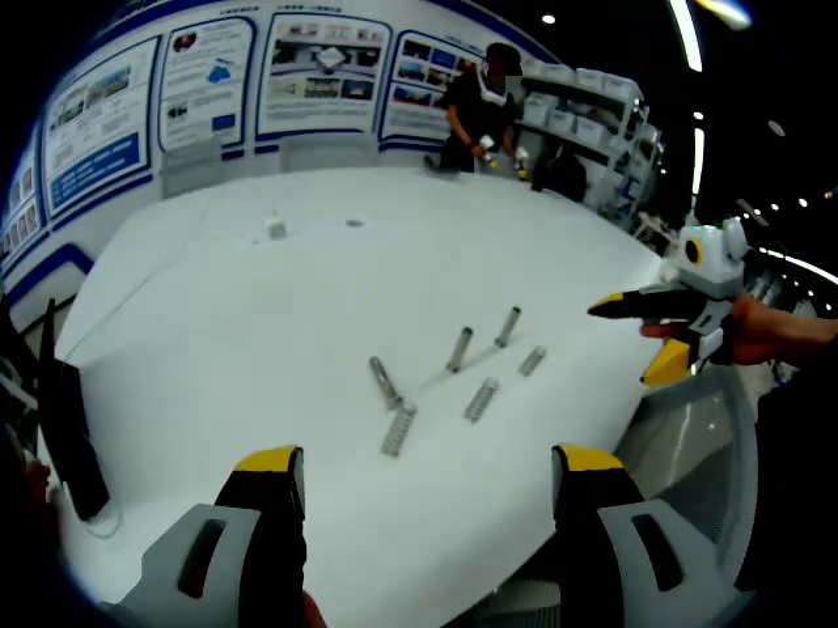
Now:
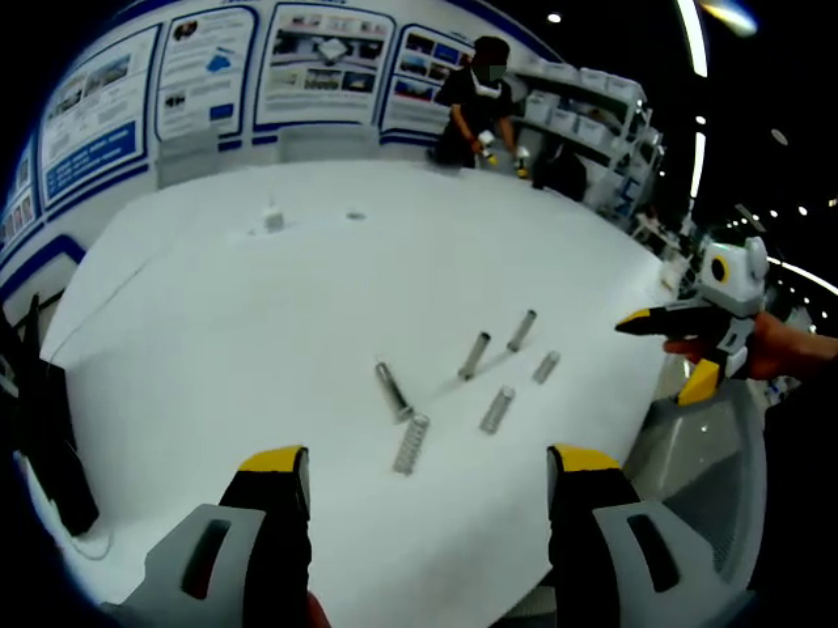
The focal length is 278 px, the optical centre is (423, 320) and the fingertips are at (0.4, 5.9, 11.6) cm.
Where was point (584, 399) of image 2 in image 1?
[570, 391]
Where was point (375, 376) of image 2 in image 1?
[368, 368]
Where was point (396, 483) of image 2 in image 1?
[384, 466]
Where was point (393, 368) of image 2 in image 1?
[385, 362]
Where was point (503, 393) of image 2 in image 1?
[487, 384]
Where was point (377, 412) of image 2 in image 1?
[369, 402]
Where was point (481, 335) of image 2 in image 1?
[464, 330]
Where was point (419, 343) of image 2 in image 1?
[410, 340]
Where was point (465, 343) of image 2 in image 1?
[452, 340]
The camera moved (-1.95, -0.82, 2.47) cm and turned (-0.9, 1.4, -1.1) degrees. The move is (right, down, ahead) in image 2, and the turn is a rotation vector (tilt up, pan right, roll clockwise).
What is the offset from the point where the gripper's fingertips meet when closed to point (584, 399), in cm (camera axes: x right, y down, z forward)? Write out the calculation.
In image 1: (570, 391)
Lens distortion: too large to triangulate
Depth by eye ≈ 28.9 cm
Right of the camera ≈ 19.7 cm
Down from the camera ≈ 9.6 cm
From the fingertips = (right, down, depth) - fingertips = (19.7, 9.6, 28.9) - (0.4, 5.9, 11.6) = (19.3, 3.7, 17.3) cm
Between the fingers? no
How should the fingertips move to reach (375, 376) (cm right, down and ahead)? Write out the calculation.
In image 1: (368, 368)
Lens distortion: small
With the camera's turn undone = (368, 368) rotated by (0.9, -1.4, 1.1) degrees = (360, 363)
Parallax in x = 360 - 375 = -15 px
Pixels from centre = 360 - 423 = -63 px
Depth = (focal length × move right - pixels from centre × move ahead) / parallax = (278 × (-1.95) - (-63) × 2.47) / (-15) = (-542.1 - (-155.61)) / (-15) = -386.49 / (-15) = 25.8 cm
Right of the camera ≈ -4.6 cm
Down from the camera ≈ 5.2 cm
From the fingertips = (right, down, depth) - fingertips = (-4.6, 5.2, 25.8) - (0.4, 5.9, 11.6) = (-5.0, -0.7, 14.2) cm
Between the fingers? no
